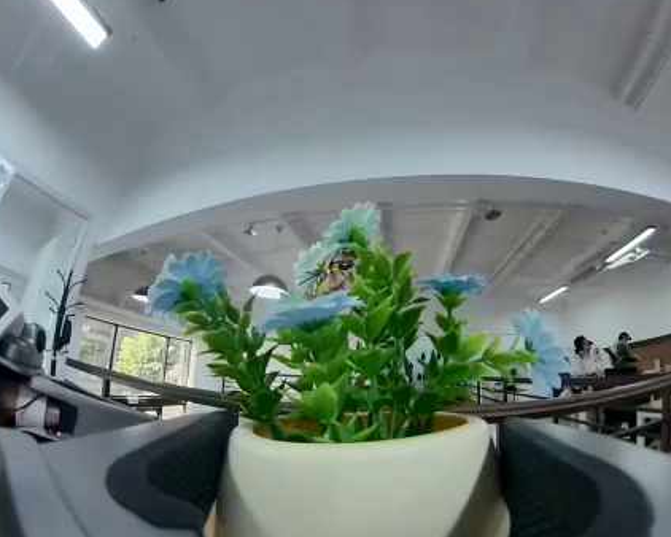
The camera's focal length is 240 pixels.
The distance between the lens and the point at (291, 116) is 1.9 m.
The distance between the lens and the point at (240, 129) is 2.0 m.
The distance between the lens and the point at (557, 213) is 3.0 m.
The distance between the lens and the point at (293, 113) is 1.9 m.
